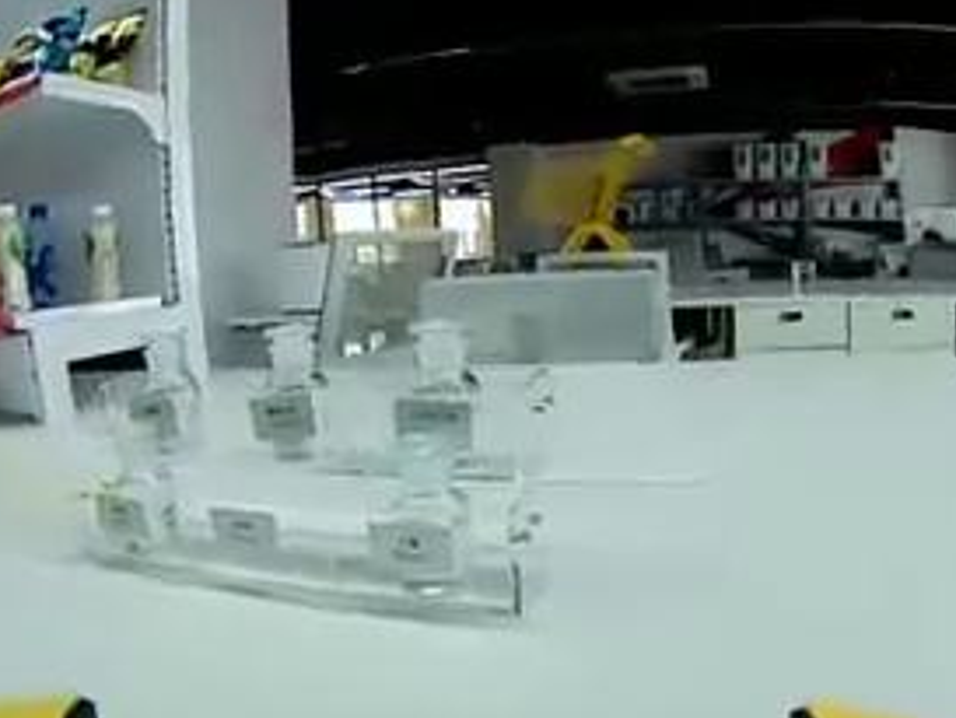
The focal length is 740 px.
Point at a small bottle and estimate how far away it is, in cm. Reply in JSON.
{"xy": [285, 411], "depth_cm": 48.4}
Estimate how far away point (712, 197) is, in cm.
566.6
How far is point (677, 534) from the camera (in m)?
0.488
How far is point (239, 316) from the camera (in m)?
3.429
